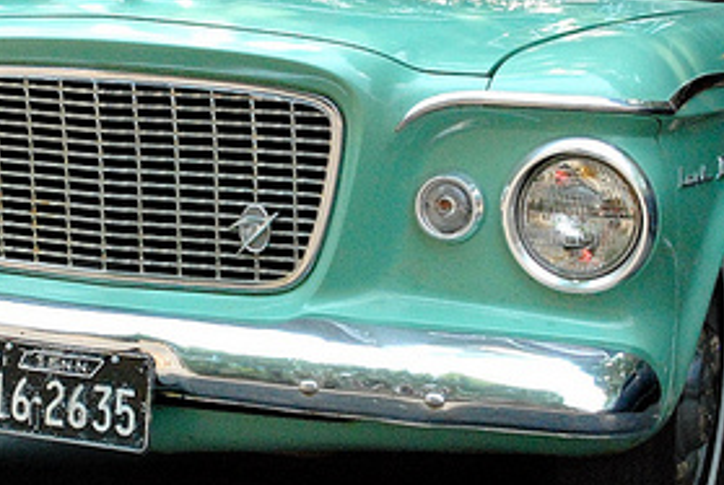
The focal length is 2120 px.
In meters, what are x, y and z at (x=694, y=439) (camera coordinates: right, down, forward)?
(0.75, 0.45, 4.90)

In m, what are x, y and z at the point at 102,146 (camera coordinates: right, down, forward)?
(-0.55, -0.20, 4.49)

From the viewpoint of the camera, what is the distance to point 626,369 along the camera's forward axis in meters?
4.12

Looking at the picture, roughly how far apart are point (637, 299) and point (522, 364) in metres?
0.27

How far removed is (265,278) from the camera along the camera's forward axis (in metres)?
4.40

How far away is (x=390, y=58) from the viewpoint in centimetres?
427

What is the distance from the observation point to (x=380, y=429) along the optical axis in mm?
4251

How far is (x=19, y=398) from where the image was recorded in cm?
440

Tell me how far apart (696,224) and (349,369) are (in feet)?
2.61

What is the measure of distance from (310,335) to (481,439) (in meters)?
0.39

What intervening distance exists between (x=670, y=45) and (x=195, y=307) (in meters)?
1.15

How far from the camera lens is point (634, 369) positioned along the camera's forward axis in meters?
4.13

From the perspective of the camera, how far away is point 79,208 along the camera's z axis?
179 inches

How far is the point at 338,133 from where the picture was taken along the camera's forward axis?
4267 millimetres

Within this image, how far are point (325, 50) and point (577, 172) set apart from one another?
0.56m

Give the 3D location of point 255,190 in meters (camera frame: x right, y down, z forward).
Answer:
(-0.22, -0.11, 4.37)

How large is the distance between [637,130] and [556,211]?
0.73 ft

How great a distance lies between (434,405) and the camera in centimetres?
411
